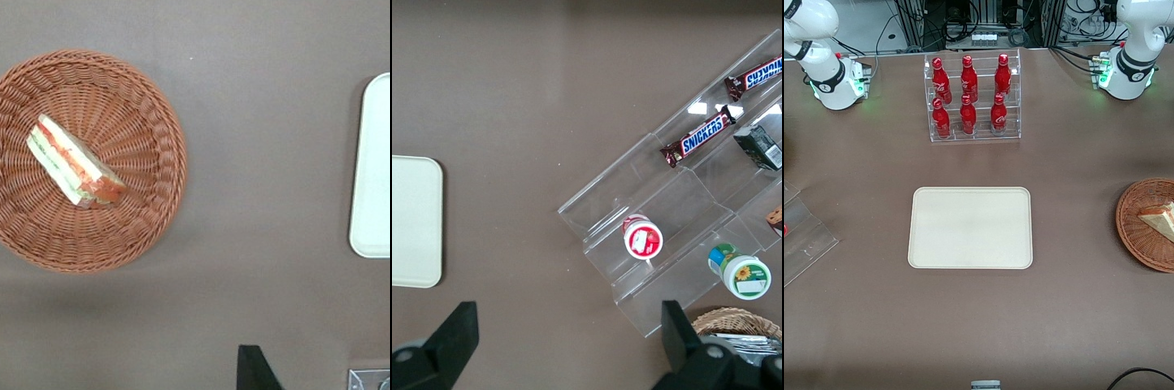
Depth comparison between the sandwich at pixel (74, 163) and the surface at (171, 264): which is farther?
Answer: surface at (171, 264)
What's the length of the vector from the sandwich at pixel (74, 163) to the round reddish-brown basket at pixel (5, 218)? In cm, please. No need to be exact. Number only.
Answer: 15
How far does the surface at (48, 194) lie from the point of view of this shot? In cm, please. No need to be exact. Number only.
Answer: 61
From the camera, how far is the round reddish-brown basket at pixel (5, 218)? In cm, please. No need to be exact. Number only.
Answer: 59
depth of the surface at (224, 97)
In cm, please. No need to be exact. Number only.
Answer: 63
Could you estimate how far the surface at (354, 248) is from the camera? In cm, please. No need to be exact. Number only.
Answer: 68
